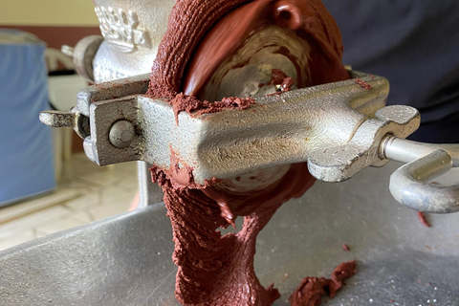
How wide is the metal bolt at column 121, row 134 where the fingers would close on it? About 1.3 centimetres.
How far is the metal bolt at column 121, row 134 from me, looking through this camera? About 30.8 centimetres.
